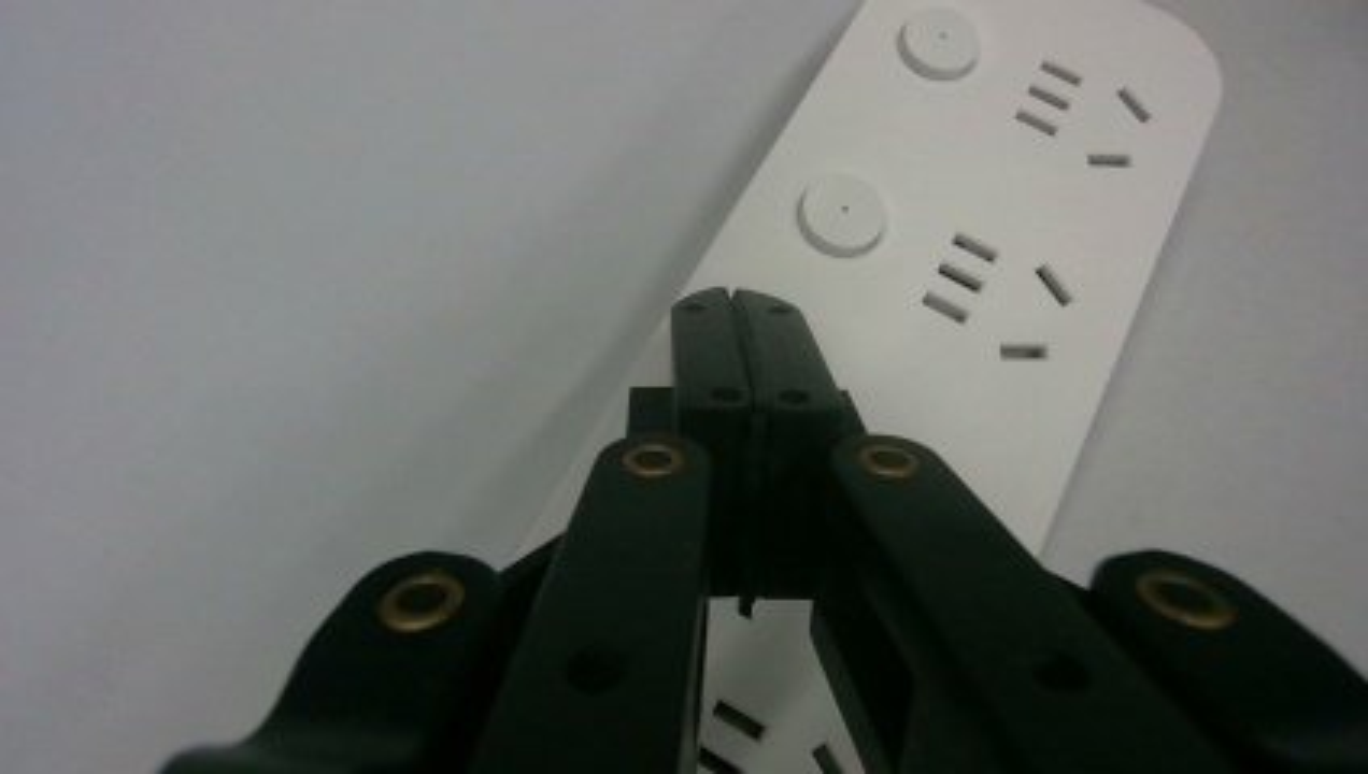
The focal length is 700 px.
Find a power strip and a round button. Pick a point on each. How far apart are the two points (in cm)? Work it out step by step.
Power strip: at (953, 217), depth: about 12.3 cm
Round button: at (843, 217), depth: about 12.1 cm
Gap across the image: about 2.0 cm
Depth gap = 12.3 - 12.1 = 0.2 cm
Distance = sqrt(gap across the image^2 + depth gap^2) = sqrt(2.0^2 + 0.2^2) = 2.0 cm
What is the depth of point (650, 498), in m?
0.070
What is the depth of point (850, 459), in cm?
7.6
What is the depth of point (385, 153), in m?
0.159
